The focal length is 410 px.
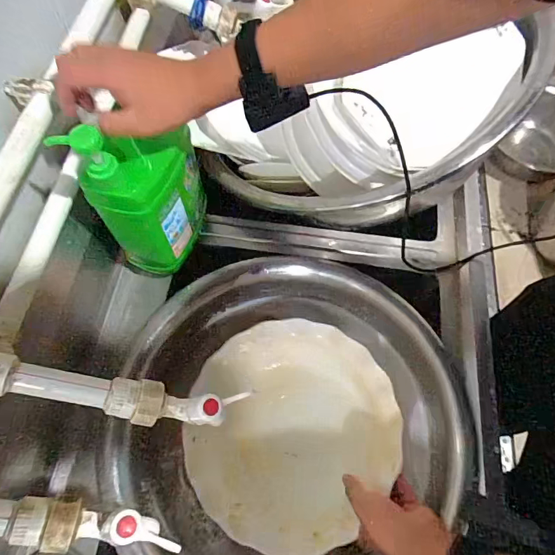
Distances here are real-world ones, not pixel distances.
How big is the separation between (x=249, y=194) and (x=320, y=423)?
34.6cm

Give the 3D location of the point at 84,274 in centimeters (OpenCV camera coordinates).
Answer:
(-27.3, -0.4, 58.3)

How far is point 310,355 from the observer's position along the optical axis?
60.6 centimetres

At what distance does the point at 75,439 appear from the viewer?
1.722 ft

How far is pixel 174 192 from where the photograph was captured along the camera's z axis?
51.7cm

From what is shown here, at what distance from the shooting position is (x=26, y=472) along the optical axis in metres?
0.48

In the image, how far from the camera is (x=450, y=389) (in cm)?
56.2

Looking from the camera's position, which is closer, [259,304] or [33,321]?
[33,321]

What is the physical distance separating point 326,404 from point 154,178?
1.248 feet

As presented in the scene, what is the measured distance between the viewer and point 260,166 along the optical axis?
2.129 feet

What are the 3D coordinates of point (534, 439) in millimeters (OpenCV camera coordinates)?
(294, 185, 472)

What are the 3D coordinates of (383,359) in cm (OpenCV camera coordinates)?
(16.2, 12.4, 62.8)

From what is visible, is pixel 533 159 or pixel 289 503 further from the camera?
pixel 533 159

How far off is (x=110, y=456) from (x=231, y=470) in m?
0.16

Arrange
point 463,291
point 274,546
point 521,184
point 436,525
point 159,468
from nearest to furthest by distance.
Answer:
point 436,525 → point 274,546 → point 159,468 → point 463,291 → point 521,184

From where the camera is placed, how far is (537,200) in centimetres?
155.8

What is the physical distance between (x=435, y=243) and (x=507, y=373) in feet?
0.73

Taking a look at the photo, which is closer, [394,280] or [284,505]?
[284,505]

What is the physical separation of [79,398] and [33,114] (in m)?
0.28

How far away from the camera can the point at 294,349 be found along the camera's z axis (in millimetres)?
612

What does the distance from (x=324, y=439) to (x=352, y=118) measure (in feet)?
1.42

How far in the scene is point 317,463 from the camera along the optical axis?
0.56 metres

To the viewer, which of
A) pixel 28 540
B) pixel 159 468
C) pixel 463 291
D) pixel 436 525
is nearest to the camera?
pixel 28 540
